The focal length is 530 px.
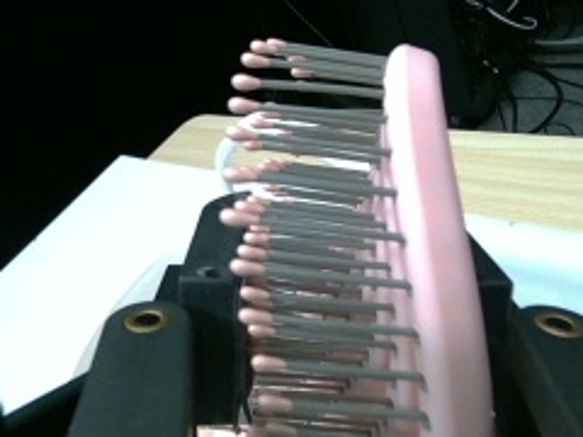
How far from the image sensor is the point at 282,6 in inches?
48.29

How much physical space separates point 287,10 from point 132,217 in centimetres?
94.7

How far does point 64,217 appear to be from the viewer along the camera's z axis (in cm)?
48.5

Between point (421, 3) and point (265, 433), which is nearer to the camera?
point (265, 433)

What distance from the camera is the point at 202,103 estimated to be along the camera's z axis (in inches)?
47.94

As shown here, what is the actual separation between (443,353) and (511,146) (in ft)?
1.054

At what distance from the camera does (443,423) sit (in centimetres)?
6.5

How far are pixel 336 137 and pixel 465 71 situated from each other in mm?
1253

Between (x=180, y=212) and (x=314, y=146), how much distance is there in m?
0.346

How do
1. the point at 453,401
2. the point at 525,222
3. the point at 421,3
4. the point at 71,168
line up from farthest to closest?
1. the point at 421,3
2. the point at 71,168
3. the point at 525,222
4. the point at 453,401

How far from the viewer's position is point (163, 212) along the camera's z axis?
430mm

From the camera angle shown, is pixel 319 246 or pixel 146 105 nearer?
pixel 319 246

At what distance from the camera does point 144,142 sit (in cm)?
113.3

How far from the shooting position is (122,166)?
0.515 metres

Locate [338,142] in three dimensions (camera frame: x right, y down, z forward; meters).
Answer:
(0.008, -0.013, 0.088)

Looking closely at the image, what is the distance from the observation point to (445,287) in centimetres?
6.8

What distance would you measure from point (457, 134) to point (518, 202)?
83 millimetres

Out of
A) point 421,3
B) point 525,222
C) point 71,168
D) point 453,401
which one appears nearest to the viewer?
point 453,401

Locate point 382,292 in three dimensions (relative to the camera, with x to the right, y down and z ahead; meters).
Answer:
(0.013, 0.010, 0.075)

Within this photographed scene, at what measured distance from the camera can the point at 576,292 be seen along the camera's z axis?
24.6 cm

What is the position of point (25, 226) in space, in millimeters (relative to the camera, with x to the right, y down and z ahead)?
(-510, 16, 988)

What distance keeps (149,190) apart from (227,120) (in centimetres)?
12.6

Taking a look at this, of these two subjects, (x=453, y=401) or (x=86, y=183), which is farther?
(x=86, y=183)
